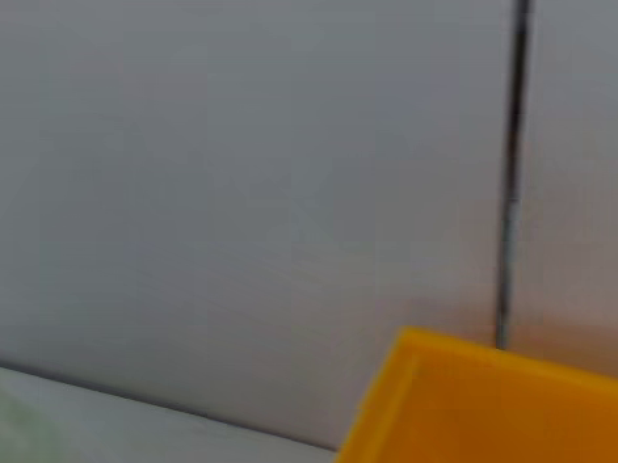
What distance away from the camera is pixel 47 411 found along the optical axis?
45.2 cm

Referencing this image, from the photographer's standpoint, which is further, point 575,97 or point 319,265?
point 319,265

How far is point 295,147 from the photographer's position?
13.30 inches

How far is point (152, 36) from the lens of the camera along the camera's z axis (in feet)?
1.078

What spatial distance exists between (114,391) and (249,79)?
25.0 cm

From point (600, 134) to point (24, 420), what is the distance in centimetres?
33.8

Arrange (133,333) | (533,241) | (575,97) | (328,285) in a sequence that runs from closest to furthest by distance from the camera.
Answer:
(575,97)
(533,241)
(328,285)
(133,333)

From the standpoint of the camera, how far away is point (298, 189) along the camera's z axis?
0.351 m

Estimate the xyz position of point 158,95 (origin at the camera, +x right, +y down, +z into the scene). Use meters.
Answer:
(-0.066, -0.060, 0.345)

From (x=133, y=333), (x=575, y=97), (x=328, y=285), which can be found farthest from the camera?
(x=133, y=333)

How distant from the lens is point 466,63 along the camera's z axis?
11.53 inches

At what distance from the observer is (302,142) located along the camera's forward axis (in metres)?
0.335

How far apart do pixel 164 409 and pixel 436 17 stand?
0.274 meters

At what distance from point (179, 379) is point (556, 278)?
0.230 m

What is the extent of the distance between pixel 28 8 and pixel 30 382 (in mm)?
228

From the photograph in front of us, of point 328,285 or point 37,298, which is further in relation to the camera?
point 37,298

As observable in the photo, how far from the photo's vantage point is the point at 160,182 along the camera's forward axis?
37.6 centimetres

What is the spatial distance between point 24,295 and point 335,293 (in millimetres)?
199

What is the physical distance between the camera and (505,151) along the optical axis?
1.019 ft

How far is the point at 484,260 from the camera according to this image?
1.129 feet

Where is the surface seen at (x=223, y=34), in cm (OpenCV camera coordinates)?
(-3.4, -7.9, 31.7)

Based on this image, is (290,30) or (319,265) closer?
(290,30)

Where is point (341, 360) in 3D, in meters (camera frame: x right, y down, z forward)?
(0.017, 0.066, 0.410)
